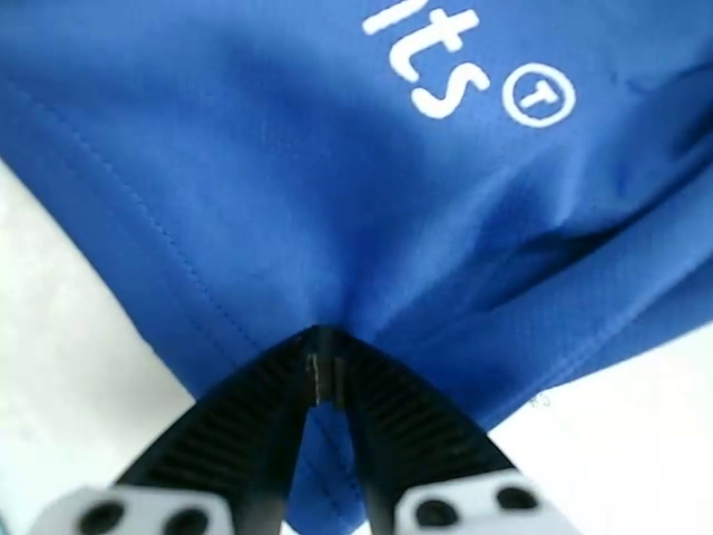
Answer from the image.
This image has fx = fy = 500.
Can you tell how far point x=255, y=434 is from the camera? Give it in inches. 3.5 in
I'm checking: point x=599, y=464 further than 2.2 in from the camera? yep
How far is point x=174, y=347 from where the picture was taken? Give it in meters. 0.129 m
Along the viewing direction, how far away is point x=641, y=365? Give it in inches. 4.9 in
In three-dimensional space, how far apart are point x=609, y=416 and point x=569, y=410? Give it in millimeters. 10 mm
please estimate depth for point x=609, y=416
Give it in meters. 0.127 m
